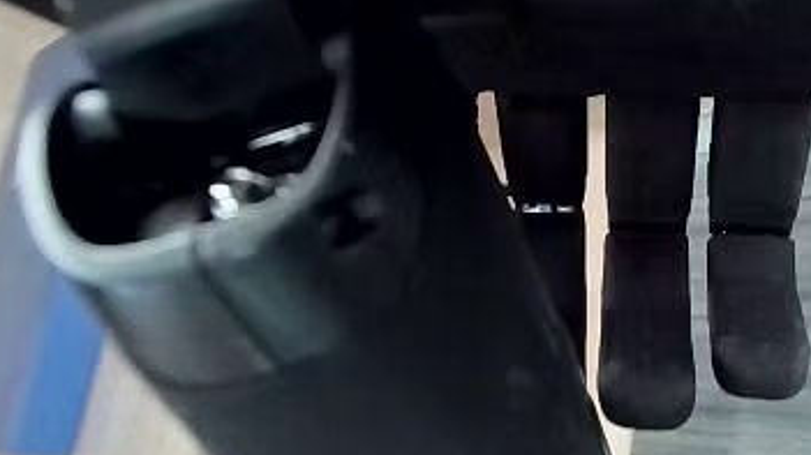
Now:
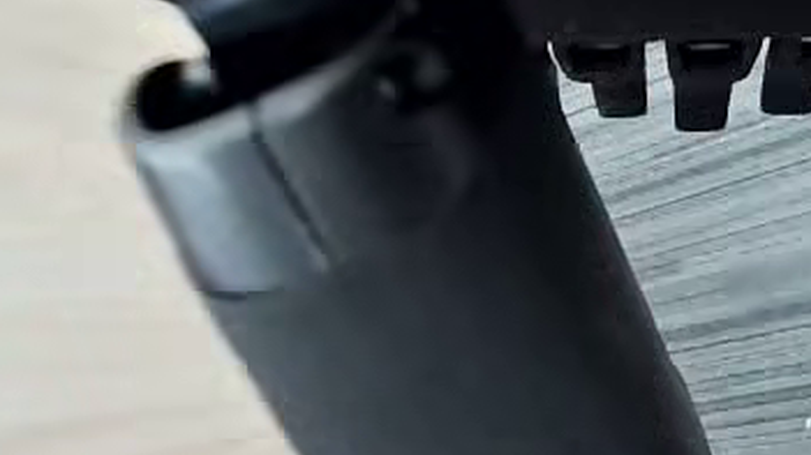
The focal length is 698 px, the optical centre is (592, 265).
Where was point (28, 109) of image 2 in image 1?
hidden
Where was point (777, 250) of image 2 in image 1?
out of view
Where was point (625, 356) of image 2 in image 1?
on the gripper
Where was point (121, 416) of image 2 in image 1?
hidden
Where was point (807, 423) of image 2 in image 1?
out of view
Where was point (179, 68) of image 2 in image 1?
on the gripper
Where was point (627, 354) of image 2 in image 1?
on the gripper
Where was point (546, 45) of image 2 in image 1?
on the gripper
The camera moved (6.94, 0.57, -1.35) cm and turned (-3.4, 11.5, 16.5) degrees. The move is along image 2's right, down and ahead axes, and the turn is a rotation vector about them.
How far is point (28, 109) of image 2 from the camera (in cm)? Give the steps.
In image 1: hidden, so can't triangulate
Estimated depth ≈ 43.6 cm
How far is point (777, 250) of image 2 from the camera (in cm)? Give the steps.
In image 1: out of view, so can't triangulate
Estimated depth ≈ 63.5 cm
